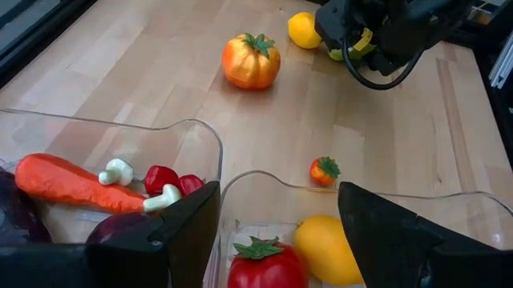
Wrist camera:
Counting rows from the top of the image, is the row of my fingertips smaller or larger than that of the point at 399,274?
smaller
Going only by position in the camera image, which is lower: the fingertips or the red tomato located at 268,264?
the red tomato located at 268,264
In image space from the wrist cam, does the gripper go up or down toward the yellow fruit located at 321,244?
down
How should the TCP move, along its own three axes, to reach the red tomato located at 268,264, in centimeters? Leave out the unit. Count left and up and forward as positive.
(0.3, -10.0, 6.2)
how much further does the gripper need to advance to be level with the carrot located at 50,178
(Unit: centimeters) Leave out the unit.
11.9
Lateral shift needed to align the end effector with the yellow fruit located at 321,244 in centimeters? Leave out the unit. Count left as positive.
-4.8
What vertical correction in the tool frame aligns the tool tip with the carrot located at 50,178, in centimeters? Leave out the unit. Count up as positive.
-5.5
